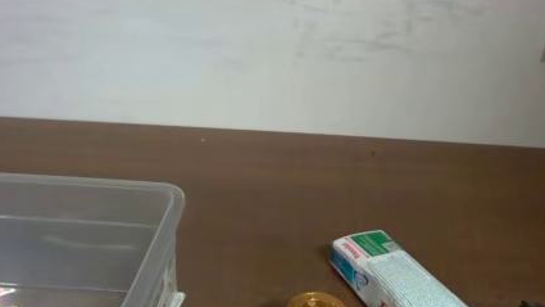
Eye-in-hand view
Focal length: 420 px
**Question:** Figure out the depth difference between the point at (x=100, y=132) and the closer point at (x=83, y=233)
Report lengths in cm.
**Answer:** 30.5 centimetres

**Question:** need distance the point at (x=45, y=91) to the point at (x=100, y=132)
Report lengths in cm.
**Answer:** 11.0 centimetres

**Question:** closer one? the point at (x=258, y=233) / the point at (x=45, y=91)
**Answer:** the point at (x=258, y=233)

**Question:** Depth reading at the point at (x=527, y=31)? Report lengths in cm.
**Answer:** 54.5 centimetres

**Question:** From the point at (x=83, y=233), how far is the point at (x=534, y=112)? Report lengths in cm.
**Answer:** 60.3 centimetres

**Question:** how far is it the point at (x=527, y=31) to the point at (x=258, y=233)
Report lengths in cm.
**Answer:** 44.3 centimetres

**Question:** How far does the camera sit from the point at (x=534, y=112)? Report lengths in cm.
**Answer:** 59.3 centimetres

